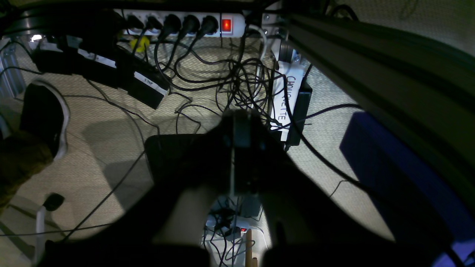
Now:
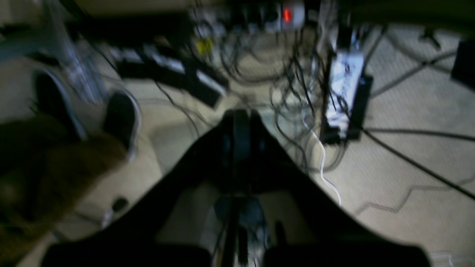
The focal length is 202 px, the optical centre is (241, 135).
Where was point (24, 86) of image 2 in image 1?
out of view
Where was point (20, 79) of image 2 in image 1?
out of view
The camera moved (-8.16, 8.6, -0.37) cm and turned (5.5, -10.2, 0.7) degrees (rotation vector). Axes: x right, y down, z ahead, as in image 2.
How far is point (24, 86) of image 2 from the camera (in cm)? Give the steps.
Same point in image 1: out of view, so can't triangulate
Depth ≈ 46.0 cm
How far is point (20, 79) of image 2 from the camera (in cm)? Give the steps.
Same point in image 1: out of view, so can't triangulate
Depth ≈ 45.1 cm
